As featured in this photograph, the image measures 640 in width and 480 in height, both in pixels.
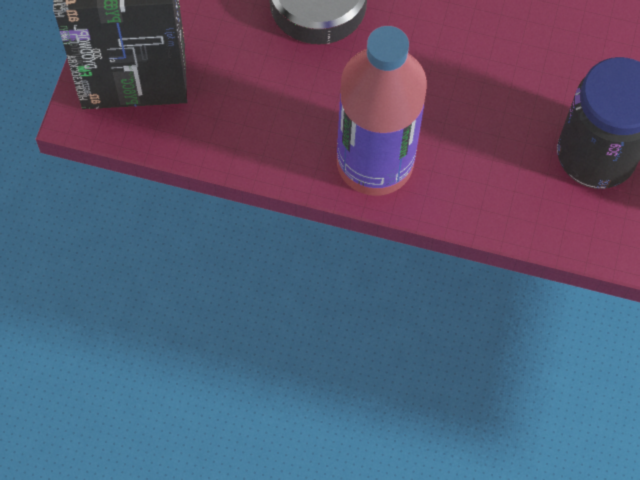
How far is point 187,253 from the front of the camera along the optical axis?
6.249ft

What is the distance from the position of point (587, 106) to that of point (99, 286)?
91.3 centimetres

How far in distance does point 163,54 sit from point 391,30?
20.9 cm

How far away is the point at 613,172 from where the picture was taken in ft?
3.908

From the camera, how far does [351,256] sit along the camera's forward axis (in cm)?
190.6

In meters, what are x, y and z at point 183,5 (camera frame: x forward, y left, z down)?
(1.289, 0.120, -0.206)

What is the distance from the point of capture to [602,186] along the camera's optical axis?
1.215 m

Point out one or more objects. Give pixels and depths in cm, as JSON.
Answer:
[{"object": "bottle", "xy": [380, 114], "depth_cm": 109.4}]

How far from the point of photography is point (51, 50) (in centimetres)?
201.8

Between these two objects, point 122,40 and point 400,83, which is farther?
point 122,40

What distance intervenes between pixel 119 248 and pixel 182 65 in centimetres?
73.5

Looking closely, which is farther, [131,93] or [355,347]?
[355,347]

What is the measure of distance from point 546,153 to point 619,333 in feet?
2.256

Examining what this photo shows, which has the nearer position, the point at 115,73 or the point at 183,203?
the point at 115,73

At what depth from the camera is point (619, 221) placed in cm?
121.4

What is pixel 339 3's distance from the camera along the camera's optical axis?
1251 millimetres

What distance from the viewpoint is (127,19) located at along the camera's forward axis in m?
1.121

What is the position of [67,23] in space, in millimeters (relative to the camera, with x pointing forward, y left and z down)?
(1119, 193, -165)
